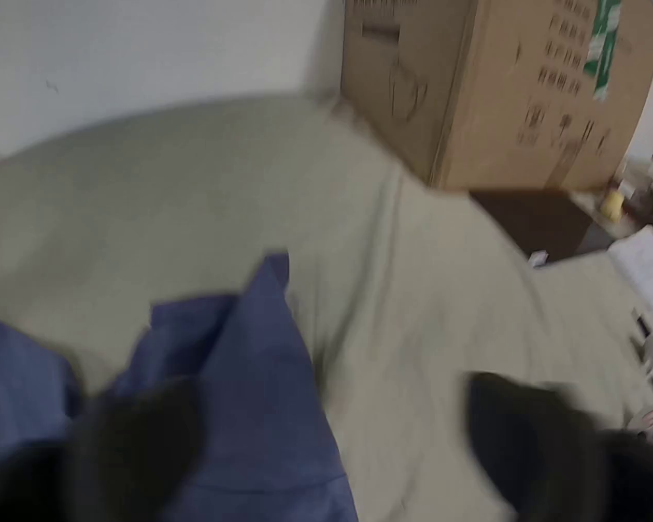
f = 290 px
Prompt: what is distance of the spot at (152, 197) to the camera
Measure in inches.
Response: 14.4 in from the camera.

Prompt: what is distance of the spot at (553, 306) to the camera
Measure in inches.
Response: 10.2 in from the camera.

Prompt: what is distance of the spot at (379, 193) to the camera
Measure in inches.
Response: 15.3 in from the camera.

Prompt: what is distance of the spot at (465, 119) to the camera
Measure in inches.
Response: 12.9 in from the camera.

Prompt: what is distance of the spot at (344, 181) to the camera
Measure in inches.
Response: 16.0 in from the camera.

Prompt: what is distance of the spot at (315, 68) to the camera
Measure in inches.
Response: 30.3 in from the camera.

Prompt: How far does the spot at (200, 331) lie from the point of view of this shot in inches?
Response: About 8.2 in from the camera.

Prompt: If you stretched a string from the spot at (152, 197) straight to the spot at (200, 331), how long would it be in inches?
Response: 10.3 in

